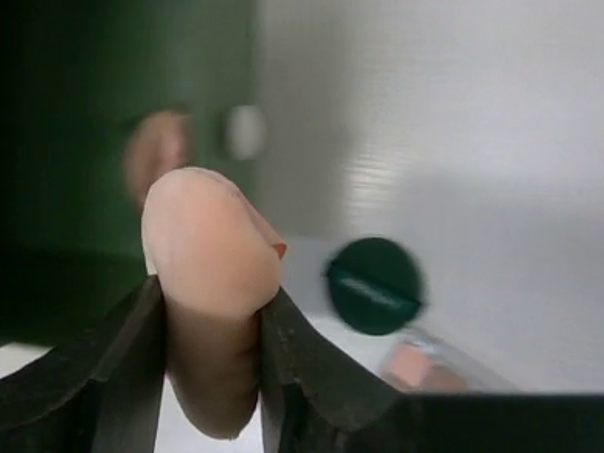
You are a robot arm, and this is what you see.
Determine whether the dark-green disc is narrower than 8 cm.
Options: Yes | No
Yes
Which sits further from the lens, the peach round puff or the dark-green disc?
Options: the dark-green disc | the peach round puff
the dark-green disc
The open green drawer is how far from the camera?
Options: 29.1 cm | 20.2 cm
29.1 cm
